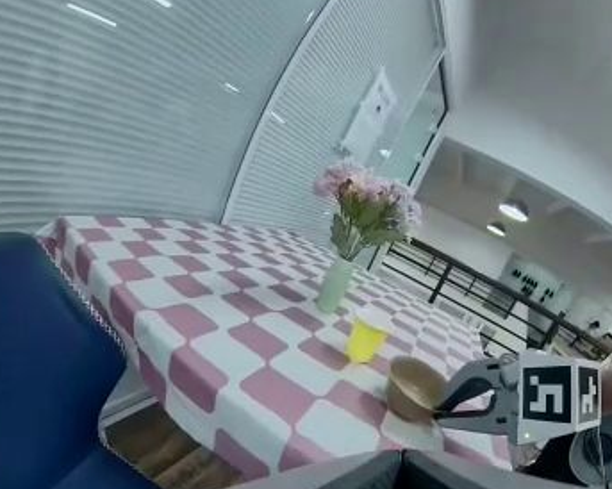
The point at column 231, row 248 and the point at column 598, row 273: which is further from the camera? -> point at column 598, row 273
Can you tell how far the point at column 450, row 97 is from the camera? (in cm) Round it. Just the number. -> 250
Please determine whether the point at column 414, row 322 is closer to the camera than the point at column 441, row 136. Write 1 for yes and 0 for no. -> 1
